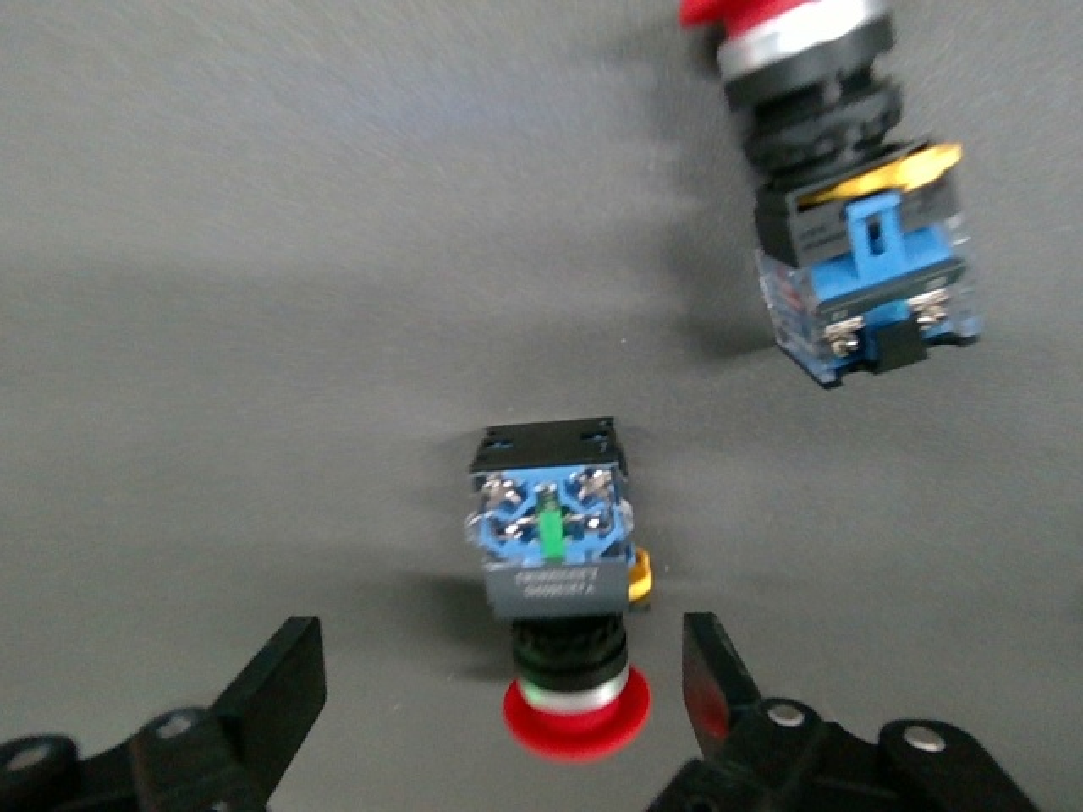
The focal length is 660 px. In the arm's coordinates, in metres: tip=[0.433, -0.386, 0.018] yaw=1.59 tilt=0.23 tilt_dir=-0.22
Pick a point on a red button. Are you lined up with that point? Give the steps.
Red button: pixel (555, 584)
Going straight down, the gripper lands at: (505, 661)
Error right in the image ~ 0.013 m
Error up in the image ~ 0.026 m
Image right, in the arm's axes = (cos(yaw), sin(yaw)) = (cos(1.59), sin(1.59)) = (-0.019, 1.000)
Image up, in the arm's axes = (-sin(yaw), cos(yaw)) = (-1.000, -0.019)
Move = error right * image right + error up * image up = 0.013 * (-0.019, 1.000) + 0.026 * (-1.000, -0.019) = (-0.026, 0.013) m
New position = tip + move = (0.433, -0.386) + (-0.026, 0.013) = (0.407, -0.373) m
Length of the move = sqrt((-0.026)**2 + 0.013**2) = 0.029 m
Lined up (within 0.02 m)? 0.029 >= 0.02, so no
